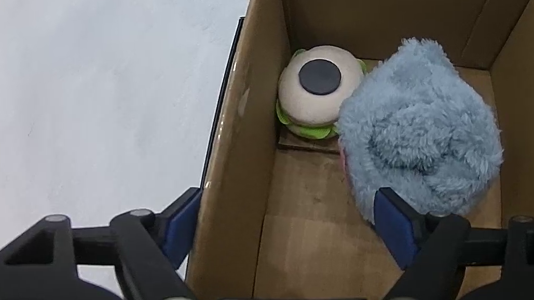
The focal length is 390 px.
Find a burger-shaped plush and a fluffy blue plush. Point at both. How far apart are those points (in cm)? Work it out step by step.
Burger-shaped plush: pixel (322, 89), depth ≈ 21.3 cm
Fluffy blue plush: pixel (421, 131), depth ≈ 15.9 cm
Offset in the image plane ≈ 4.3 cm
Depth offset = 21.3 - 15.9 = 5.4 cm
Distance = √(offset in the image plane² + depth offset²) = √(4.3² + 5.4²) = 6.9 cm
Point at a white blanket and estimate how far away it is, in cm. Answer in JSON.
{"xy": [114, 16], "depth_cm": 33.4}
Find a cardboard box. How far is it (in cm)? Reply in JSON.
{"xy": [532, 68], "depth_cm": 17.5}
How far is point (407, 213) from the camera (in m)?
0.11
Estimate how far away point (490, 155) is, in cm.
15.1
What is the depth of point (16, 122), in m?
0.29
